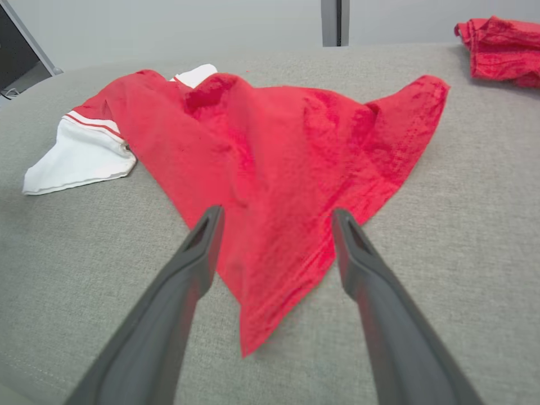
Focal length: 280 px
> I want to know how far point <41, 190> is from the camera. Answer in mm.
294 mm
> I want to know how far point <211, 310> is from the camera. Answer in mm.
185 mm
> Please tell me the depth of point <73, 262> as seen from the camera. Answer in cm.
23.4 cm
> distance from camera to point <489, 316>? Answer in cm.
15.0 cm
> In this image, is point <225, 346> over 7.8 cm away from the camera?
yes
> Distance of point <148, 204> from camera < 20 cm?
no
